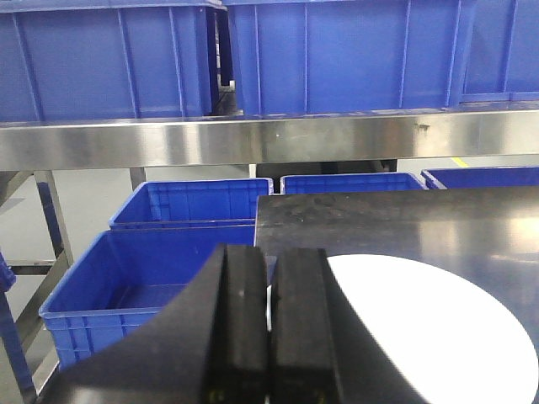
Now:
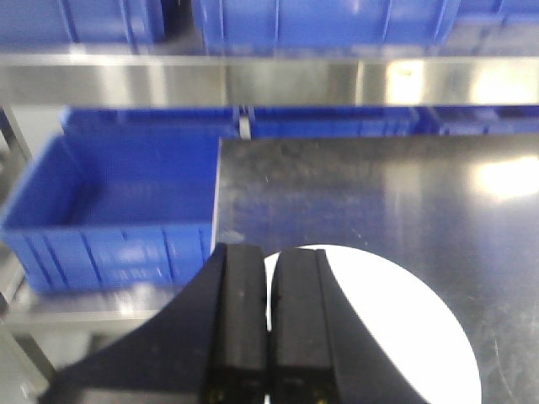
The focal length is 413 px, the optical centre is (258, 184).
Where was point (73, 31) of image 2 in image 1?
[138, 112]
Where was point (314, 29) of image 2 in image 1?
[338, 100]
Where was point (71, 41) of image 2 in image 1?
[136, 117]
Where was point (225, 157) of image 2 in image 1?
[262, 207]
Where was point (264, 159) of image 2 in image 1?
[299, 207]
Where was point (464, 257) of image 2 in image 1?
[505, 271]
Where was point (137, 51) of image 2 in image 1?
[189, 119]
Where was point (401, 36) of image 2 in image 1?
[416, 104]
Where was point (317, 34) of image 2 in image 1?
[340, 105]
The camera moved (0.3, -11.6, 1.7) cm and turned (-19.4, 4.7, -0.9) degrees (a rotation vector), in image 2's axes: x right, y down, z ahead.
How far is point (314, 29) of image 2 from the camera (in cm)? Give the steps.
In image 1: (338, 100)
Lens distortion: small
Without the rotation = (338, 100) rotated by (19.4, -4.7, 0.9) degrees = (314, -59)
Disparity in y = -59 - 29 = -88 px
Pixels from centre = -59 - 184 = -243 px
Depth = (focal length × move down - pixels from centre × move ahead) / disparity = (413 × (-11.6) - (-243) × 1.7) / (-88) = (-4790.8 - (-413.1)) / (-88) = -4377.7 / (-88) = 49.7 cm
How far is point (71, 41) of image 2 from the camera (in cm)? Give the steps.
In image 1: (136, 117)
Lens distortion: small
Without the rotation = (136, 117) rotated by (19.4, -4.7, 0.9) degrees = (82, -49)
Disparity in y = -49 - 41 = -90 px
Pixels from centre = -49 - 184 = -233 px
Depth = (focal length × move down - pixels from centre × move ahead) / disparity = (413 × (-11.6) - (-233) × 1.7) / (-90) = (-4790.8 - (-396.1)) / (-90) = -4394.7 / (-90) = 48.8 cm
